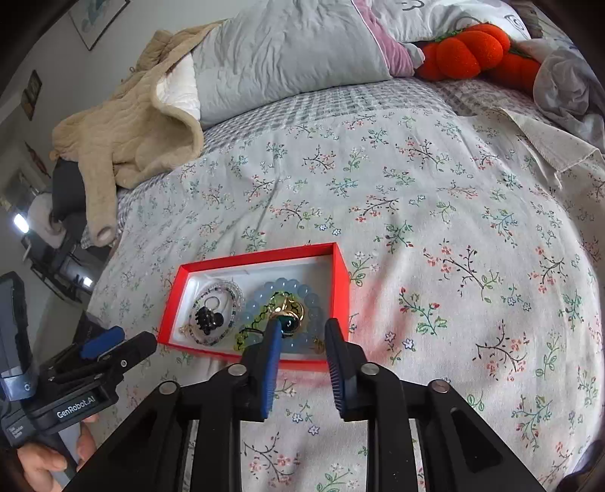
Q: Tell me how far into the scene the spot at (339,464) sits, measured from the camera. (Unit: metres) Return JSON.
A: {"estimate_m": 0.132}
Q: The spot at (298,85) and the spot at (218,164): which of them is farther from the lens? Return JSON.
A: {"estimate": "spot at (298,85)"}
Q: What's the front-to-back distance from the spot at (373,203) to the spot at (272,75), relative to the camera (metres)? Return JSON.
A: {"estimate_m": 0.214}
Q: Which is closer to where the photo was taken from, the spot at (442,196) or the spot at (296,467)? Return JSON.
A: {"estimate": "spot at (296,467)"}
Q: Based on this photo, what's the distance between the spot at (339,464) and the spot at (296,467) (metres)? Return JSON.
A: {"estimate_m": 0.037}
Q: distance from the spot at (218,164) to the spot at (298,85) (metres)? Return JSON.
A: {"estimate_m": 0.338}
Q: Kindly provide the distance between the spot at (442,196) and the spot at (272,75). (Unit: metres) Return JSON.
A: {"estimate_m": 0.555}
